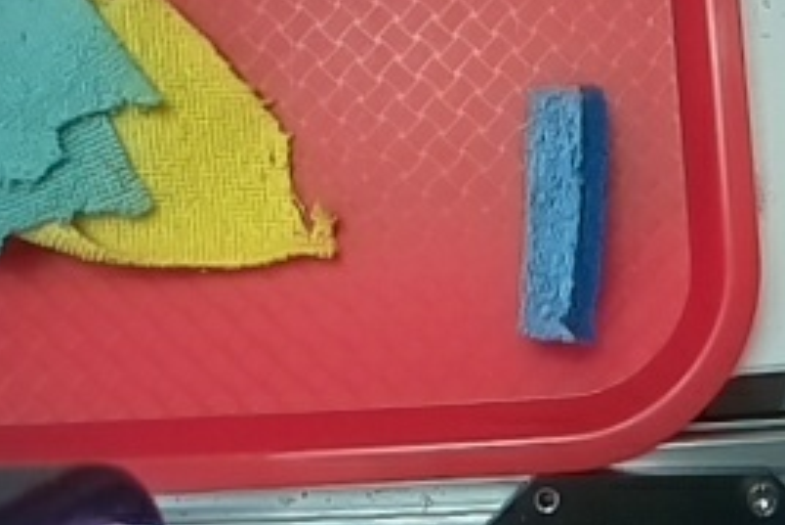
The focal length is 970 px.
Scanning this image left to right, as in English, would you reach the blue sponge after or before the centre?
after
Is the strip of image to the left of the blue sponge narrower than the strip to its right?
no
